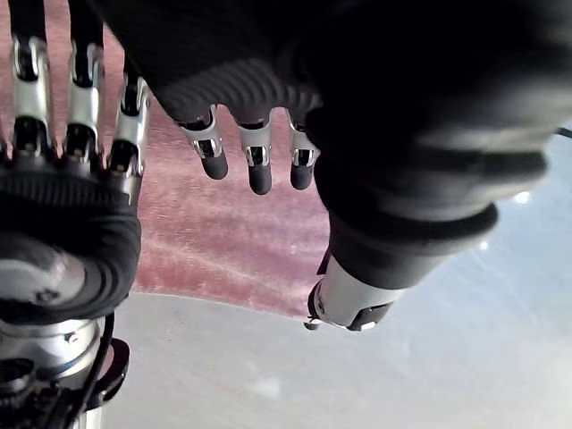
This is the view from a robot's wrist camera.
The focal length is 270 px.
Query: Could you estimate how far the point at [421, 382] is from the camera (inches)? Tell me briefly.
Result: It's 20.3 inches away.
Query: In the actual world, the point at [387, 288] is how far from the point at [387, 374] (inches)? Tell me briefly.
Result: That's roughly 20.0 inches.
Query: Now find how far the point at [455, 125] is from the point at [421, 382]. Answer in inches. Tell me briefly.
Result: The distance is about 23.7 inches.
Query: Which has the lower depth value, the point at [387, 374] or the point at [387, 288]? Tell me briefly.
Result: It looks like the point at [387, 288] is nearer.
